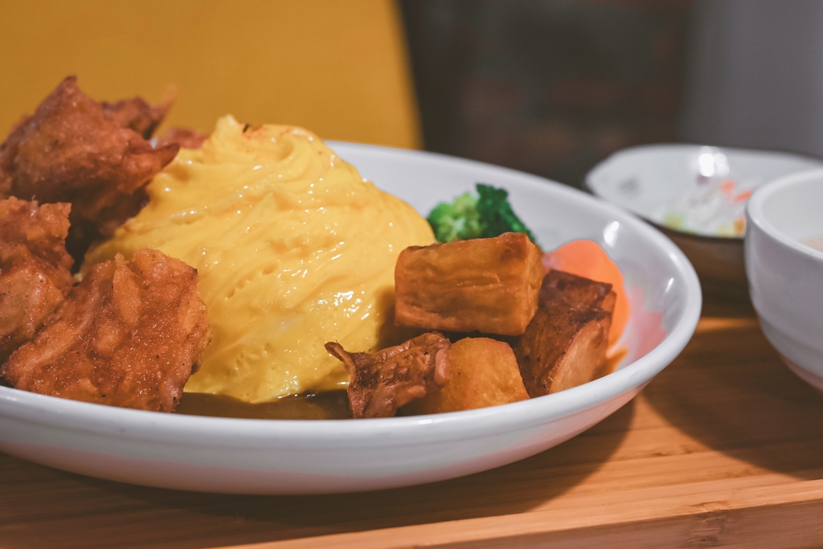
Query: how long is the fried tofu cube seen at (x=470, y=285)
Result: 3.5 centimeters
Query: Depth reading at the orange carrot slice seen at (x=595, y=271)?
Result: 29.5 centimeters
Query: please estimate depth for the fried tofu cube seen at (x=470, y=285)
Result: 24.4 centimeters
